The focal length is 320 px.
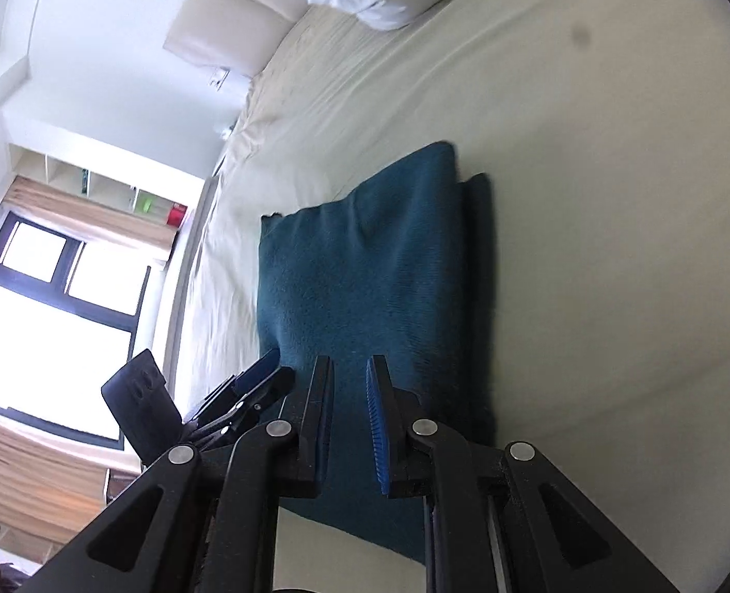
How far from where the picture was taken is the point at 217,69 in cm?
139.9

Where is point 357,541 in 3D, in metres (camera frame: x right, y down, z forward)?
(-0.002, 0.158, 0.161)

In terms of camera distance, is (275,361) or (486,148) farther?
(275,361)

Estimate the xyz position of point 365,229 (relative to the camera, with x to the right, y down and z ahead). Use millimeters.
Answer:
(0, -43, 201)

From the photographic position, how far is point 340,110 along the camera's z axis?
342 mm

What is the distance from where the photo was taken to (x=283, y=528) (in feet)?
0.712

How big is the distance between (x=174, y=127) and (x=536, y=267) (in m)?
2.318

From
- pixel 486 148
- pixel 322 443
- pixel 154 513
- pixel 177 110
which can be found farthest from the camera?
pixel 177 110

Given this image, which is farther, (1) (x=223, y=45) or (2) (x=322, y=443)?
(1) (x=223, y=45)

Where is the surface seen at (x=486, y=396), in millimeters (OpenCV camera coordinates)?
(57, 47, 137)

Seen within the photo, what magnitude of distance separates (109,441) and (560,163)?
263.8 centimetres

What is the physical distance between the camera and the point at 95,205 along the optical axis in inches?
68.80

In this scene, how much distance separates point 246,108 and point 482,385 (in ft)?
4.673

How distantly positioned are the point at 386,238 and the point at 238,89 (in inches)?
78.73

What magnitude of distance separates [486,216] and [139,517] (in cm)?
18.9

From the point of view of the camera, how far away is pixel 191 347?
1.918ft

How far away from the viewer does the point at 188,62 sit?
1.304 meters

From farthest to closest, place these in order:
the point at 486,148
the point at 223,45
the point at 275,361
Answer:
the point at 223,45 → the point at 275,361 → the point at 486,148

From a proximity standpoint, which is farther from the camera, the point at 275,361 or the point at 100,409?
the point at 100,409

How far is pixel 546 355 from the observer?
0.121 m

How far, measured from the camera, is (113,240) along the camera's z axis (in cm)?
187.7

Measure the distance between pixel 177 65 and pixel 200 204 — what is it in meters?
0.936

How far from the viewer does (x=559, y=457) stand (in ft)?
0.336
